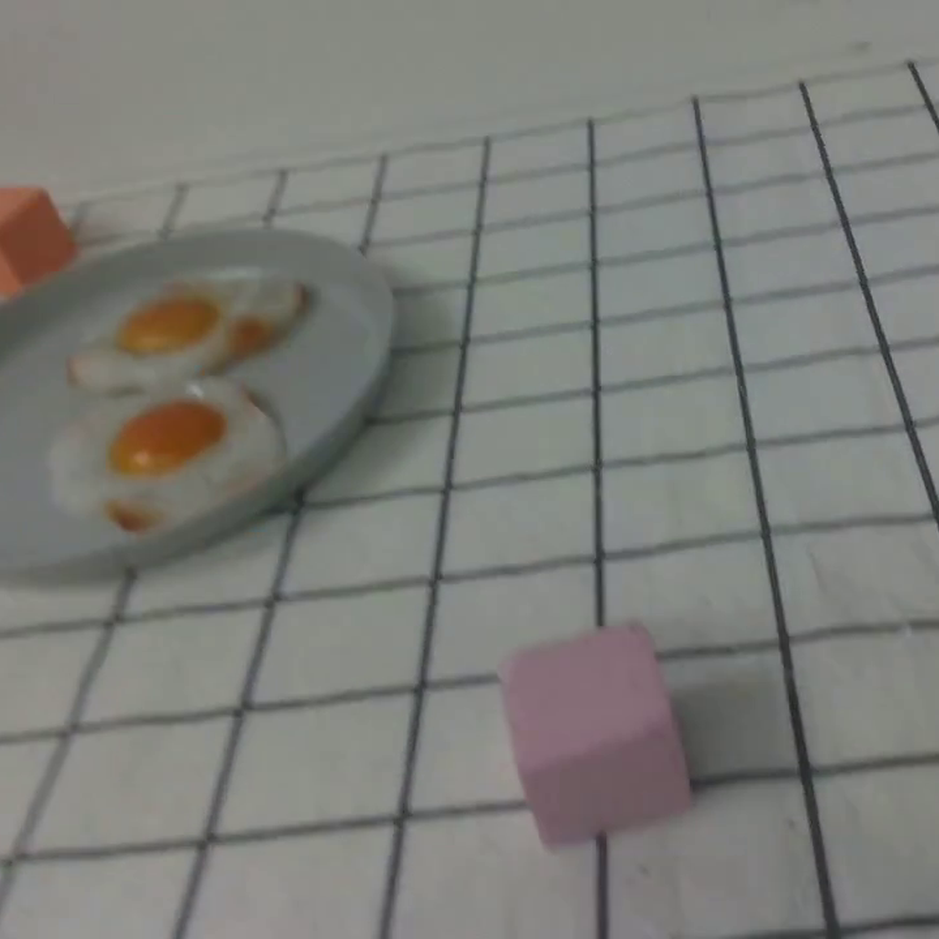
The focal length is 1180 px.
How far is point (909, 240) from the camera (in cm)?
42.5
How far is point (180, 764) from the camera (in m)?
0.304
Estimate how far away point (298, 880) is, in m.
0.274
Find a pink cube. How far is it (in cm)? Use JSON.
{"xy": [588, 708], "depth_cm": 25.1}
